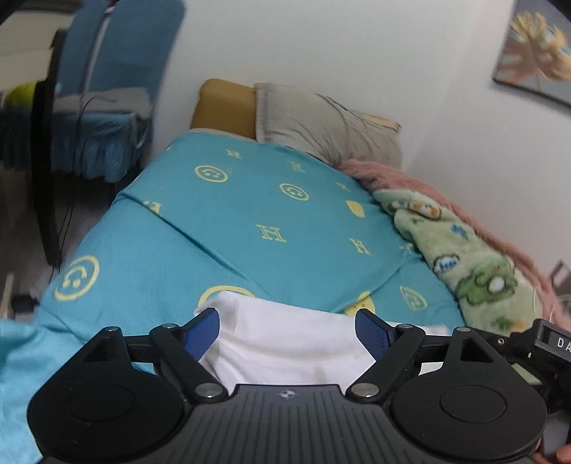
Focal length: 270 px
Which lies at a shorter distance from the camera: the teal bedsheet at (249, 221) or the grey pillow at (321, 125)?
the teal bedsheet
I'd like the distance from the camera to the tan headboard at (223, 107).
88.3 centimetres
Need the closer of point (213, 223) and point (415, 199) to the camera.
point (213, 223)
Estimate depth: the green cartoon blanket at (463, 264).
55.4 centimetres
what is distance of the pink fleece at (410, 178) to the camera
81.4 centimetres
